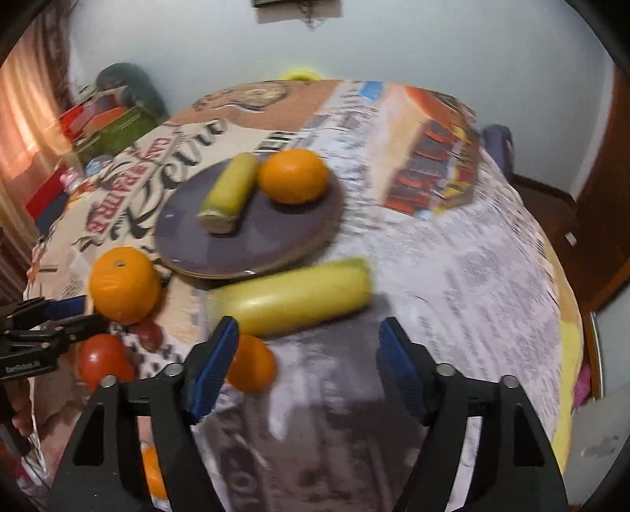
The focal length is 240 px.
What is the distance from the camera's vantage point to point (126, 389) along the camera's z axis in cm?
6.1

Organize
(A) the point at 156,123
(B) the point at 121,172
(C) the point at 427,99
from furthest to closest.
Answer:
(A) the point at 156,123
(C) the point at 427,99
(B) the point at 121,172

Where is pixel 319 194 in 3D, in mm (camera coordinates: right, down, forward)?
(11, -61, 219)

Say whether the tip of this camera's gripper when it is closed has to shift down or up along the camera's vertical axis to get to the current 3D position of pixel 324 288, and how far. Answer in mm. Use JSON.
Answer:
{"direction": "up", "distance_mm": 20}

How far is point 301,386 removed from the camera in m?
0.14

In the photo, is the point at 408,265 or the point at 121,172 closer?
the point at 408,265

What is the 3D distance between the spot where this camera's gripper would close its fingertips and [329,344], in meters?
0.03

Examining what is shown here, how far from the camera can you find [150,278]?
0.17 meters

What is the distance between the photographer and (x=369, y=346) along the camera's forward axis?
14.9cm

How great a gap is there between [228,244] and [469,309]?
0.21 meters

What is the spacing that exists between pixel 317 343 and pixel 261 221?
124mm

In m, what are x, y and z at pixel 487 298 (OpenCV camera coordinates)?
(0.144, 0.030, 0.155)

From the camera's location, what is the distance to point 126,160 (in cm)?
32.8

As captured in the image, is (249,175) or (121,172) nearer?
(249,175)

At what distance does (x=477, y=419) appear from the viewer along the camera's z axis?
4.06 inches

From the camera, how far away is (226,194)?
20.4 centimetres

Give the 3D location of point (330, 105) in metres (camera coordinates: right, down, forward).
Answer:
(0.044, -0.291, 0.390)

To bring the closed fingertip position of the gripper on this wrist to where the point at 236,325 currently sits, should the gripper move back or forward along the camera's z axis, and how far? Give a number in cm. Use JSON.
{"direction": "back", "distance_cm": 2.2}

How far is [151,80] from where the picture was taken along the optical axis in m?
0.93

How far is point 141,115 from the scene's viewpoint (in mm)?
1051

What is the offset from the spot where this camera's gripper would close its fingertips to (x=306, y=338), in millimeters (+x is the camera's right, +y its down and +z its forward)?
(-2, 15, 27)

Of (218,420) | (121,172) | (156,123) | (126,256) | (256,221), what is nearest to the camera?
(218,420)

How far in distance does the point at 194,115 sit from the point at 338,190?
0.41 meters

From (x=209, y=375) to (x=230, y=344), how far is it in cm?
2.5

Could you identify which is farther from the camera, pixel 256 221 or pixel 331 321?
pixel 256 221

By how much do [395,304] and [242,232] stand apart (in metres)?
0.14

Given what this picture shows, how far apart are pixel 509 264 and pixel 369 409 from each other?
0.583ft
